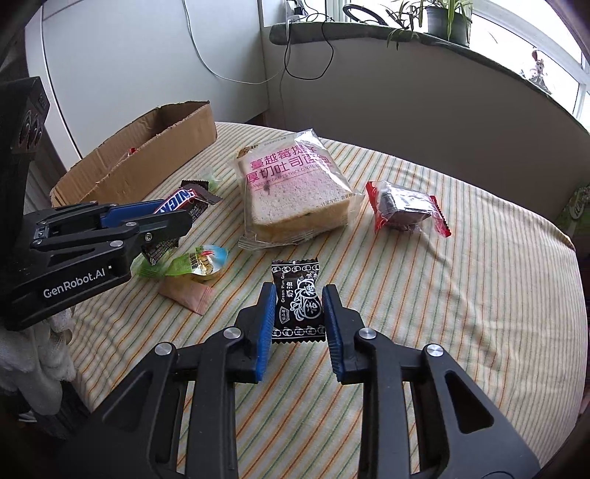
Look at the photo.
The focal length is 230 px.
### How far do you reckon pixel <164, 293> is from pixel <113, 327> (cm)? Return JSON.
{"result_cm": 6}

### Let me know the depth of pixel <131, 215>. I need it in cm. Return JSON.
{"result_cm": 13}

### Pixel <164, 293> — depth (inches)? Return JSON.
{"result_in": 6}

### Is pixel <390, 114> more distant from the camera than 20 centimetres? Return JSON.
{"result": true}

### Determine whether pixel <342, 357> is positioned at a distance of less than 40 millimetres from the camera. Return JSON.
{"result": false}

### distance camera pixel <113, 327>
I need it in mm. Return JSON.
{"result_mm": 129}

